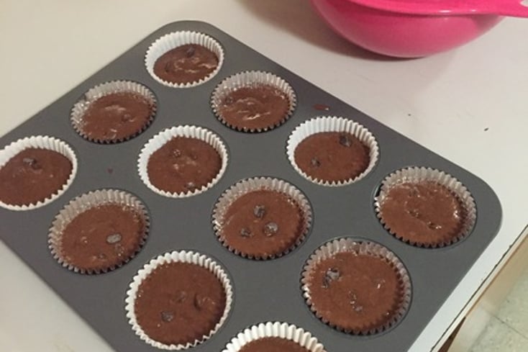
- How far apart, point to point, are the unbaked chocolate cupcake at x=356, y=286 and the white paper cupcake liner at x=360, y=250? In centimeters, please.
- 2.5 cm
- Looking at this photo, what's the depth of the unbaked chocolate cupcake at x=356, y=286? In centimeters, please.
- 63.1 cm
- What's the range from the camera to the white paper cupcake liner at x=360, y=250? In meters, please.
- 0.645 m
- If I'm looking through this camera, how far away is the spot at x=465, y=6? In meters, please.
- 0.658 m
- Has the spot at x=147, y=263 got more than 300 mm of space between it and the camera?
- yes
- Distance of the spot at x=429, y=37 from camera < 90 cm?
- yes
